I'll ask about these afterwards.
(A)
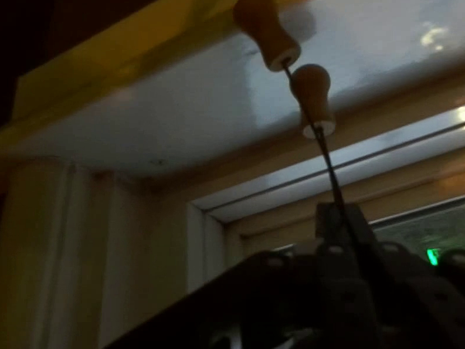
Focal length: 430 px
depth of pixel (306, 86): 170mm
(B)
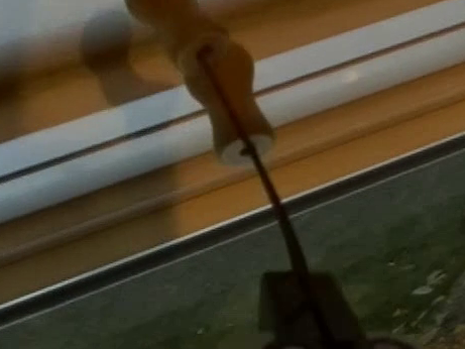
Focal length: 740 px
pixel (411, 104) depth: 329mm
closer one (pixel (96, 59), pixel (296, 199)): Pixel (96, 59)
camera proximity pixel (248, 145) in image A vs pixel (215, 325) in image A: Pixel (215, 325) in image A
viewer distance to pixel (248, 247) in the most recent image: 320mm
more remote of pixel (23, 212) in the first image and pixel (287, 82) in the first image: Pixel (23, 212) in the first image
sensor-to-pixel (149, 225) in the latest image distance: 293mm
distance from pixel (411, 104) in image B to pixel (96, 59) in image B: 143mm
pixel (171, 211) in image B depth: 298mm
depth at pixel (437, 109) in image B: 341mm
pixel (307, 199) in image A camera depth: 321mm
